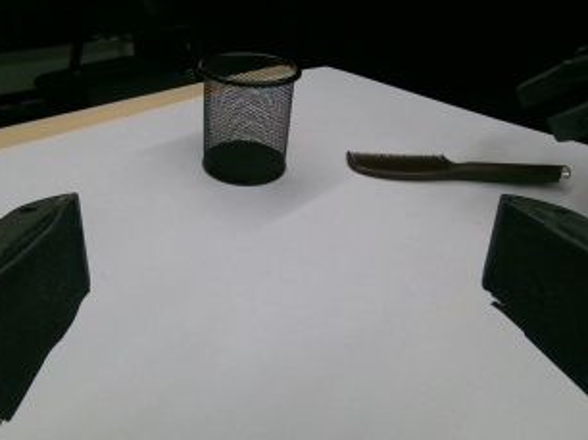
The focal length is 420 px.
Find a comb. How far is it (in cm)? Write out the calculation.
Pixel: (427, 168)
Opposite edges: (348, 164), (569, 174)
Span in pixels = √((569 - 348)² + (174 - 164)²) = 221 px
Physical span ≈ 22.6 cm
Distance from the camera = focal length · physical span / span in pixels = 420 · 22.6 / 221 = 43.0 cm
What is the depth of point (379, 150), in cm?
47.1
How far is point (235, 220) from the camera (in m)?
0.34
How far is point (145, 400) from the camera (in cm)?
21.1
